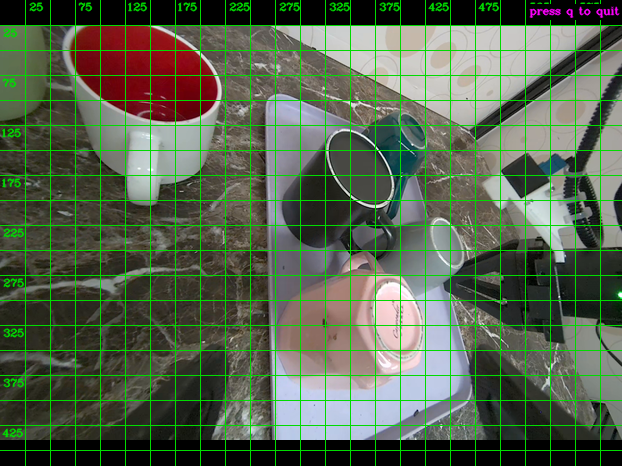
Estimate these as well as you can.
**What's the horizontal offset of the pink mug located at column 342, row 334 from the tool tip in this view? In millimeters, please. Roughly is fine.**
Just about 2 mm left.

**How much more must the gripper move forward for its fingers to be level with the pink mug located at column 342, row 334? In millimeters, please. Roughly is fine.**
Approximately 48 mm.

